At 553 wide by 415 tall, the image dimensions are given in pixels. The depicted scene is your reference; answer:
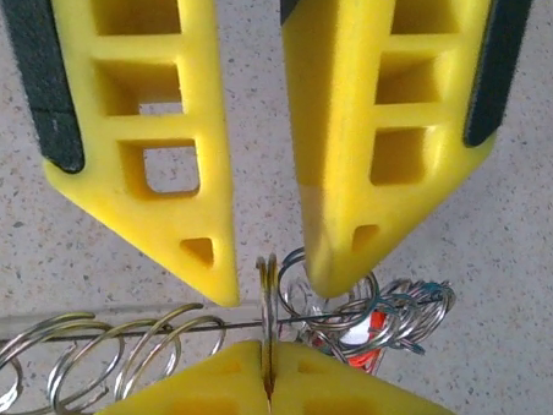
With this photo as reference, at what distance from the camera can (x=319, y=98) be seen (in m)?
0.082

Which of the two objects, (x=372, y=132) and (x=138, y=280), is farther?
(x=138, y=280)

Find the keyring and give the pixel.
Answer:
[115, 325]

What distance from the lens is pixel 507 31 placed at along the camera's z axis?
6.7 centimetres

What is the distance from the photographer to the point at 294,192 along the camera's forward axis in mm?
321

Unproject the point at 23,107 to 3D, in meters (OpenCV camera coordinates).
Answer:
(-0.155, -0.062, 0.286)

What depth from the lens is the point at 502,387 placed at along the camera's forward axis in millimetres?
325

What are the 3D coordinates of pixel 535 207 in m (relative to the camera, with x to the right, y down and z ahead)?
(0.201, 0.000, 0.376)

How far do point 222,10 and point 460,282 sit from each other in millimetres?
259

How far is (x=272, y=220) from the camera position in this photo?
1.023ft

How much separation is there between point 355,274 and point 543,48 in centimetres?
44.3

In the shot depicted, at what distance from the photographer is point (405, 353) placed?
1.026 ft

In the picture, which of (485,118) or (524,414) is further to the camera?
(524,414)

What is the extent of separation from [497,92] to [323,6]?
0.030 meters

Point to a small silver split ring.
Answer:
[268,296]

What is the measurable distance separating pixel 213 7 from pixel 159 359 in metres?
0.240

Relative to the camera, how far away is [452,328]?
1.072 ft

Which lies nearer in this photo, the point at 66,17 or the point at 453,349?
the point at 66,17

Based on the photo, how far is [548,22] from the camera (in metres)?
0.442
